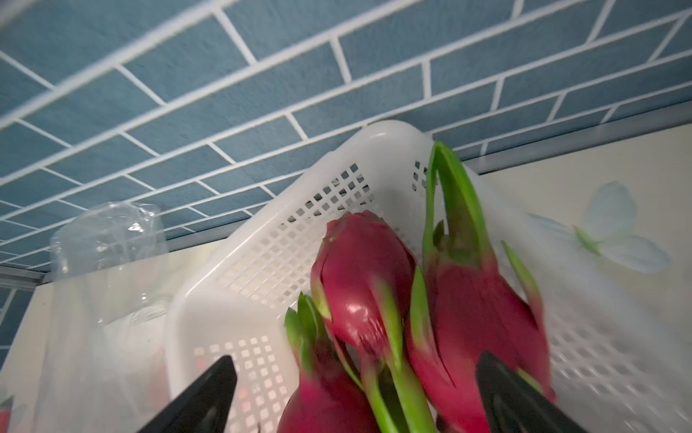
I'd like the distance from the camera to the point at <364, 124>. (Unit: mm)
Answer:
243
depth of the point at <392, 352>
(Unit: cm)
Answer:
15.7
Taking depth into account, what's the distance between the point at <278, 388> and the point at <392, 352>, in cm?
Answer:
13.9
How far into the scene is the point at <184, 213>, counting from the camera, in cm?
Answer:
37.4
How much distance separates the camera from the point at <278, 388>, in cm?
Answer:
23.1
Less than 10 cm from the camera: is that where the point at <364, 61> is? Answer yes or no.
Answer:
no
